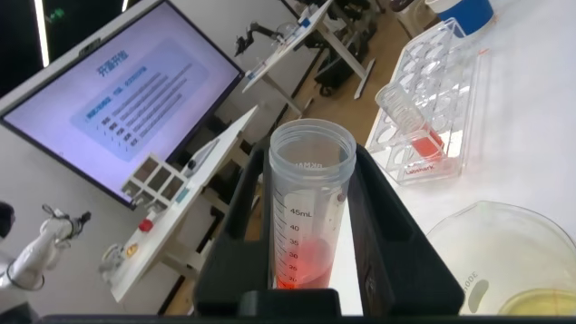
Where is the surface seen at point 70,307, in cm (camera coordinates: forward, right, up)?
(239.5, -182.0, -121.3)

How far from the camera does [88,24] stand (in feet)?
11.51

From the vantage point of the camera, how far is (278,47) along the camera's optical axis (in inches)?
118.26

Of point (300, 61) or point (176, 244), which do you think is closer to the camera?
point (176, 244)

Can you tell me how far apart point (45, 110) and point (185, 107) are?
44.17 inches

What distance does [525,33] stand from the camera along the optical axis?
39.8cm

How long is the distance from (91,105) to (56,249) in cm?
168.5

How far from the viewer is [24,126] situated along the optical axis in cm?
218.3

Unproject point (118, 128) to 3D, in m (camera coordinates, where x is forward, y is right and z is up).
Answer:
(2.555, -1.502, 0.297)

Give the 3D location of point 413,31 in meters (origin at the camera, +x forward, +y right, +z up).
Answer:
(1.836, 0.785, 0.820)

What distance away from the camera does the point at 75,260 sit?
246.8 cm

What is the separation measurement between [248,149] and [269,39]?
155.6 cm

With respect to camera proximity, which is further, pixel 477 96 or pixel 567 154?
pixel 477 96

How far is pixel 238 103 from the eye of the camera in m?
3.72

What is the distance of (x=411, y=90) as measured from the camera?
39.5 cm

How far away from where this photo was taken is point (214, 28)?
3.49 metres

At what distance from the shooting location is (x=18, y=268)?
1066 millimetres

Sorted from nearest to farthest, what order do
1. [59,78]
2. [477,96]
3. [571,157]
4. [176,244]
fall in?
1. [571,157]
2. [477,96]
3. [176,244]
4. [59,78]

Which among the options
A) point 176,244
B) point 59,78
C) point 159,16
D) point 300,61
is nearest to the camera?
point 176,244

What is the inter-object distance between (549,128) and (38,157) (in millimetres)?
3197

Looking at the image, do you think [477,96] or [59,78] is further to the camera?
[59,78]

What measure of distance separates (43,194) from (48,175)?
0.538 ft

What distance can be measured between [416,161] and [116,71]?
117.16 inches
